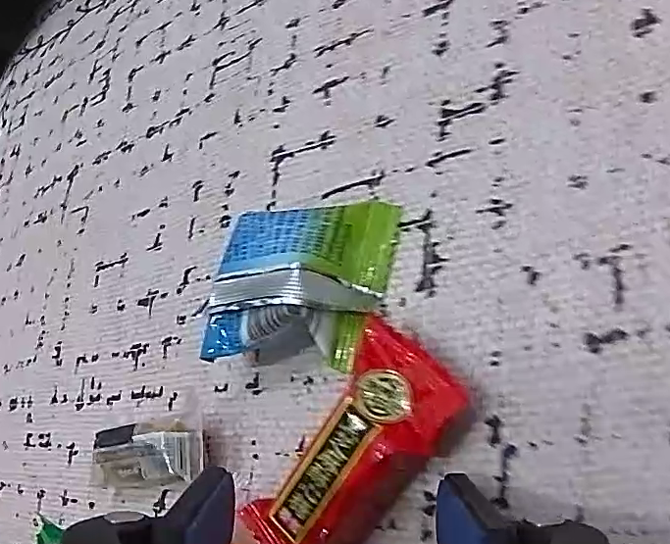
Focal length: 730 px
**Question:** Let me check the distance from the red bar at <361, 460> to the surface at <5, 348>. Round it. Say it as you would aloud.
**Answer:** Ten inches.

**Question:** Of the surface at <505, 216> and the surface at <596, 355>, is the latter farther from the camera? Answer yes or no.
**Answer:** No.

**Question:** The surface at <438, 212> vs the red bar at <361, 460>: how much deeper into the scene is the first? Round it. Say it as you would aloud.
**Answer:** One inch.

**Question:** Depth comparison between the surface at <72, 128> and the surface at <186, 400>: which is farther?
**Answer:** The surface at <72, 128>.

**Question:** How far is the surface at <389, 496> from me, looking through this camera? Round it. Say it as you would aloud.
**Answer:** Seven inches.

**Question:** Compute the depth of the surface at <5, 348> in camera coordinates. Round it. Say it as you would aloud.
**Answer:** Fourteen inches.

